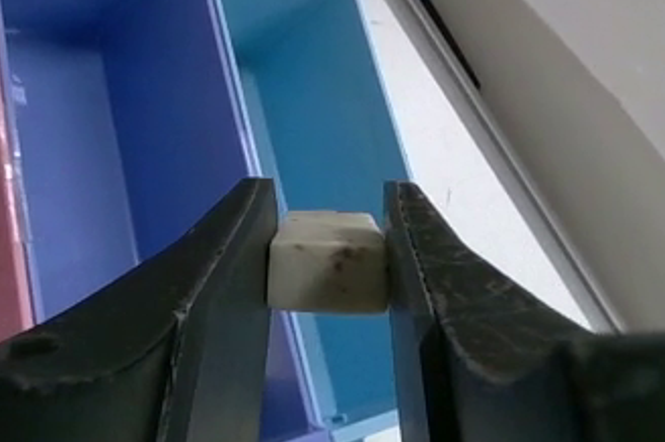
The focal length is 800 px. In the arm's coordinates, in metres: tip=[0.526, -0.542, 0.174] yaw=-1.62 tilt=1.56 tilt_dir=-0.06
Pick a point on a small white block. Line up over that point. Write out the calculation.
Small white block: at (327, 268)
Where the gripper would land: (29, 378)
Error right in the image: about -0.009 m (measured parallel to the ground, though from here the point appears right of the landing spot)
Error up in the image: about -0.022 m (measured parallel to the ground, though from here the point appears above the landing spot)
Image right, in the arm's axes = (cos(yaw), sin(yaw)) = (cos(-1.62), sin(-1.62)) = (-0.049, -0.999)
Image up, in the arm's axes = (-sin(yaw), cos(yaw)) = (0.999, -0.049)
Move = error right * image right + error up * image up = -0.009 * (-0.049, -0.999) + (-0.022) * (0.999, -0.049) = (-0.022, 0.010) m
New position = tip + move = (0.526, -0.542) + (-0.022, 0.010) = (0.504, -0.532) m
Length of the move = sqrt((-0.022)^2 + 0.010^2) = 0.024 m
Lined up before the move (within 0.02 m)? 0.024 >= 0.02, so no
